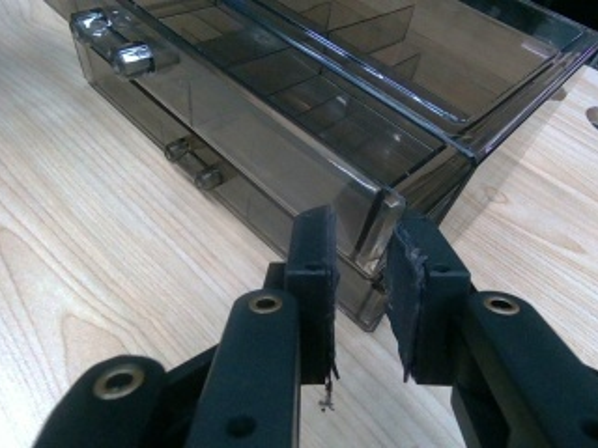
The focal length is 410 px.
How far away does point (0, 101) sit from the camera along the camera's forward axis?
0.243 metres

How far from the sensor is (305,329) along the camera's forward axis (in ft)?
0.256

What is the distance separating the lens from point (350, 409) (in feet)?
0.520

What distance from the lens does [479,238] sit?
8.77 inches

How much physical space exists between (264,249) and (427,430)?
0.105 metres

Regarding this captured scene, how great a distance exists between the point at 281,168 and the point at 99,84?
174 mm

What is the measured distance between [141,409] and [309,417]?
0.379 feet

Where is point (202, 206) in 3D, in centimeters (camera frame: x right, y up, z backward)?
(-4.9, 0.9, -21.2)

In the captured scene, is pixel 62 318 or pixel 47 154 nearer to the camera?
pixel 62 318

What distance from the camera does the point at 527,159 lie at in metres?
0.275

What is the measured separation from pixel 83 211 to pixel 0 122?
85 millimetres

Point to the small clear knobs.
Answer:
(133, 58)

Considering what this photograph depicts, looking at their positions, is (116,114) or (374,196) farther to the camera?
(116,114)

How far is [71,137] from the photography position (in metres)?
0.233

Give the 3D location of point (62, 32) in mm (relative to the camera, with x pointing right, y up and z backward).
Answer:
(-169, 137, -297)

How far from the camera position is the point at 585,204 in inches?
9.95

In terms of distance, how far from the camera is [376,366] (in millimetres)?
170

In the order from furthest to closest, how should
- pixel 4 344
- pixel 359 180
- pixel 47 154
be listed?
pixel 47 154 → pixel 4 344 → pixel 359 180
